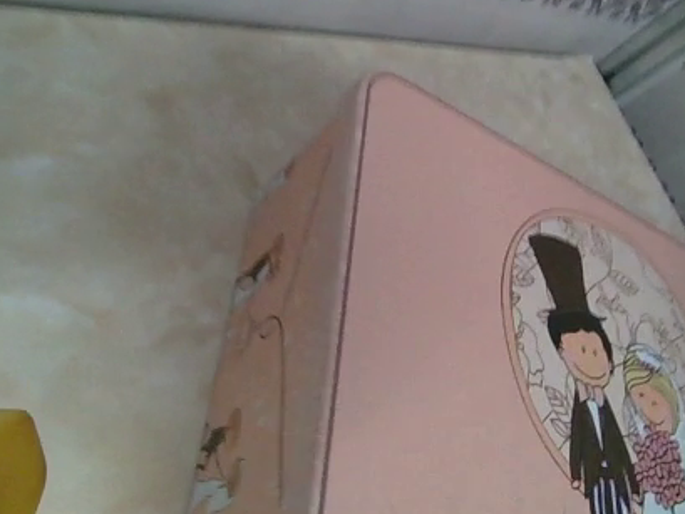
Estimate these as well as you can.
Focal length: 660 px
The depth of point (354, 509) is 15 cm.
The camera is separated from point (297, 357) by 19 cm.
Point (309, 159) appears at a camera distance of 24 cm.
